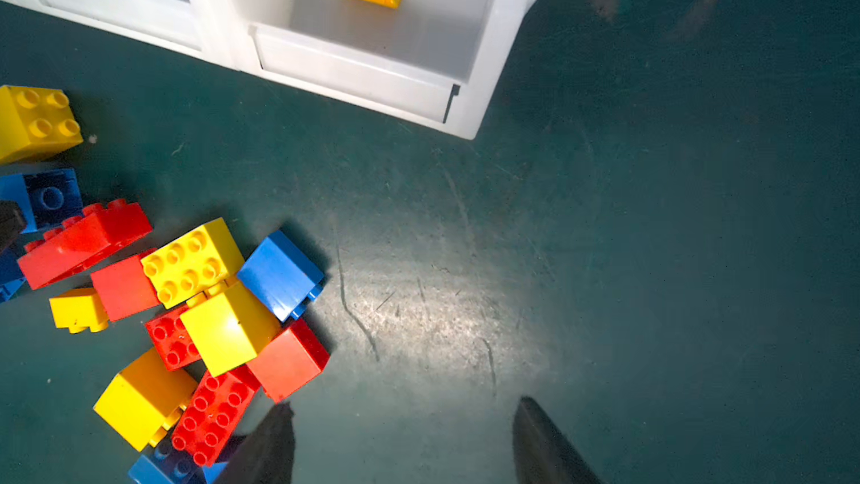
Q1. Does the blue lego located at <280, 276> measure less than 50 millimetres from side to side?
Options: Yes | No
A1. Yes

